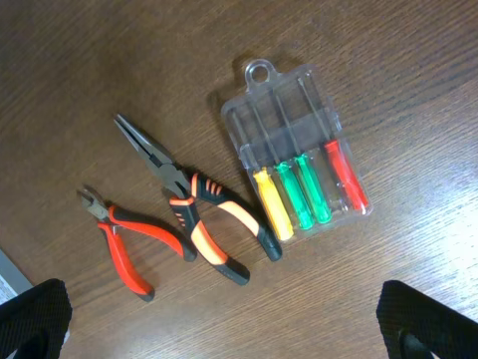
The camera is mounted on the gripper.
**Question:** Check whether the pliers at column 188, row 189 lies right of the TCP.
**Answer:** no

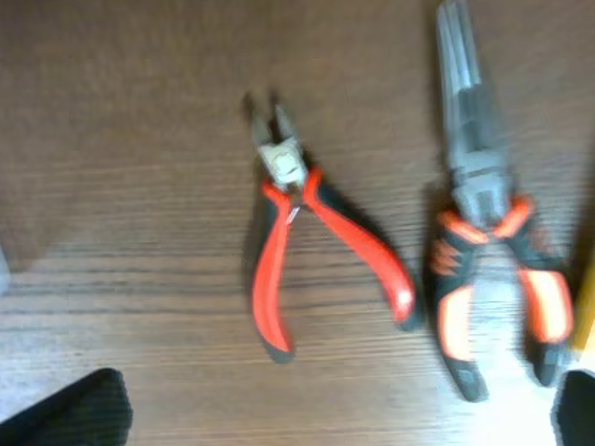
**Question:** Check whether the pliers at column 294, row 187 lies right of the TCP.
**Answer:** no

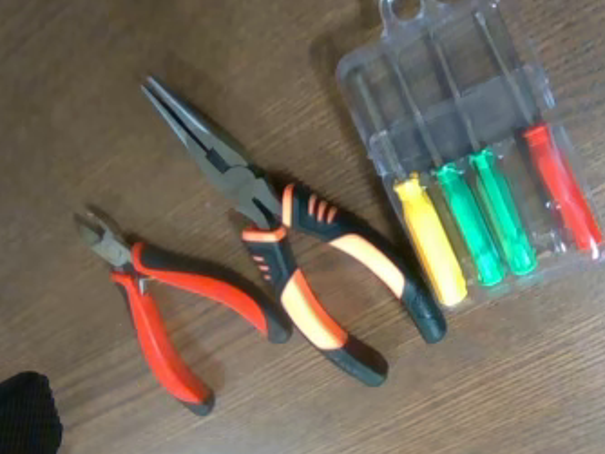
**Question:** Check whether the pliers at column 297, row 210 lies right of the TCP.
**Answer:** no

